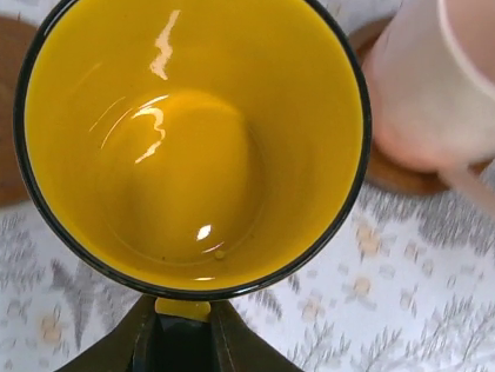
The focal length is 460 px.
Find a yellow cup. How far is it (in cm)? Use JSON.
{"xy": [193, 128], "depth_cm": 16.6}
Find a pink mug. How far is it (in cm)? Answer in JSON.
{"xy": [467, 67], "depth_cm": 16.9}
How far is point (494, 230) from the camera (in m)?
0.265
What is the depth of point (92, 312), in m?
0.244
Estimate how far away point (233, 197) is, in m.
0.167
